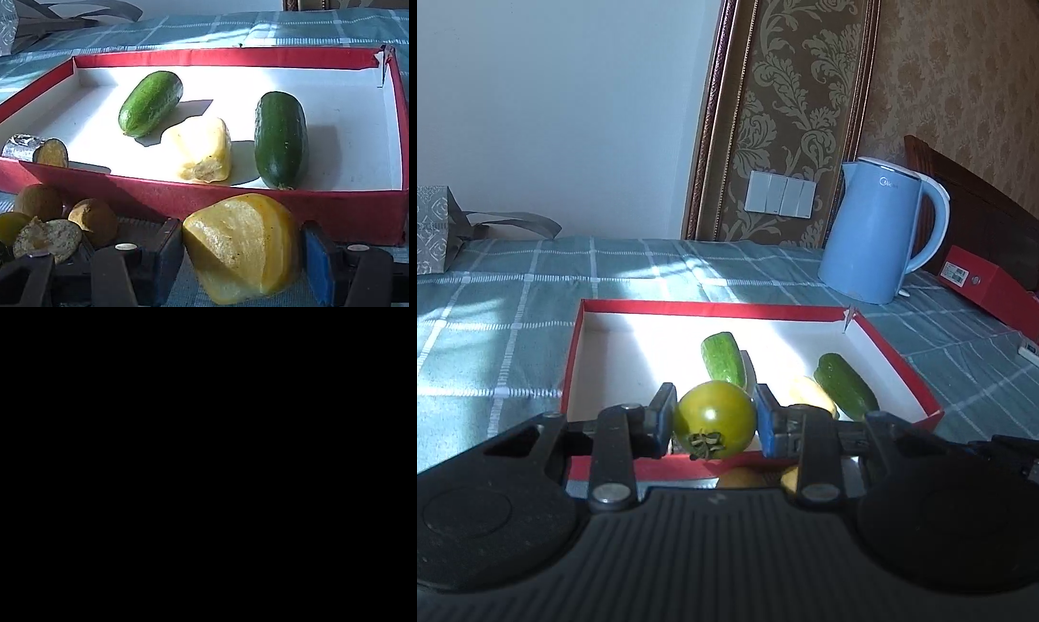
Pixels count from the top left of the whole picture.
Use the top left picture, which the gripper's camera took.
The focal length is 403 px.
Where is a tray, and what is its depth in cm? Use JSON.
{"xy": [402, 119], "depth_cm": 22.4}
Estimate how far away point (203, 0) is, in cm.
75.1
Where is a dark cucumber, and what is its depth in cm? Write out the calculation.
Position in the image: (280, 138)
Endpoints: (254, 140), (308, 140)
Span in the image = 308 − 254 = 54 px
True span ≈ 3.2 cm
Depth = focal length × true span ÷ span in the image = 403 × 3.2 ÷ 54 = 23.9 cm
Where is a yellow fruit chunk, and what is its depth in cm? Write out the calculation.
Position in the image: (203, 149)
Endpoints: (175, 155), (230, 145)
Span in the image = √((230 − 175)² + (155 − 145)²) = 56 px
True span ≈ 3.3 cm
Depth = focal length × true span ÷ span in the image = 403 × 3.3 ÷ 56 = 23.7 cm
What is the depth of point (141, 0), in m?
0.770
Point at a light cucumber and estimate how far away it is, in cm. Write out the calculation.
Position in the image: (149, 104)
Endpoints: (132, 89), (166, 118)
Span in the image = √((166 − 132)² + (118 − 89)²) = 45 px
True span ≈ 3.3 cm
Depth = focal length × true span ÷ span in the image = 403 × 3.3 ÷ 45 = 29.6 cm
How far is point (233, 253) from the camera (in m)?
0.121
